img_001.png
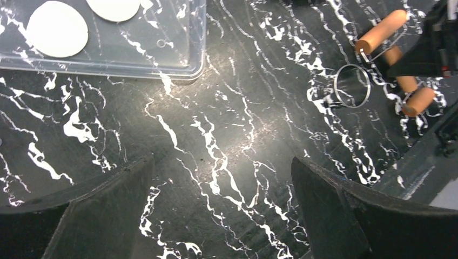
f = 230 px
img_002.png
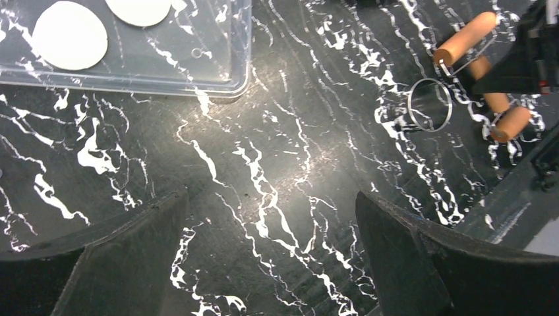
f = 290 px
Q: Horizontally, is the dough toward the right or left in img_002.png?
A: left
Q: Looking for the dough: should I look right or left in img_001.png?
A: left
